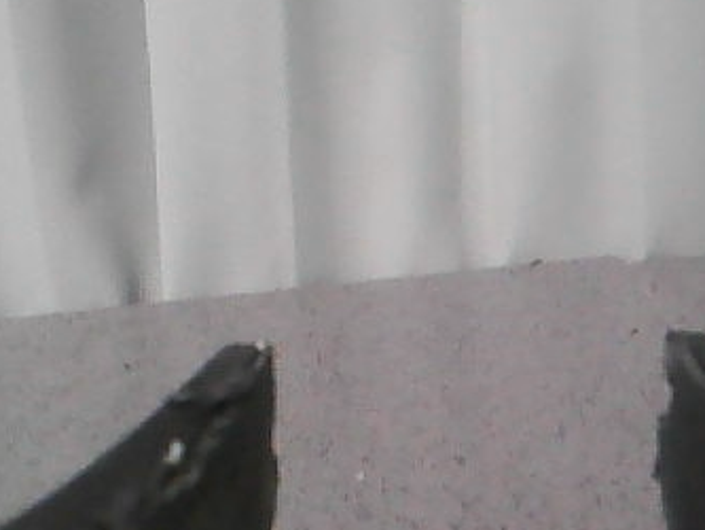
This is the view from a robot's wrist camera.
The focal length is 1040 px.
The spot at pixel (354, 132) has a depth from the camera of 580 millimetres.
In camera coordinates, the spot at pixel (263, 327) has a depth of 568 millimetres.
Between the spot at pixel (252, 389) and the spot at pixel (452, 109), the nearer to the camera turns out to be the spot at pixel (252, 389).
The segment joining the spot at pixel (252, 389) and the spot at pixel (515, 314) has a length of 455 millimetres.
Comparing the spot at pixel (515, 314) and the spot at pixel (195, 520), the more distant object is the spot at pixel (515, 314).
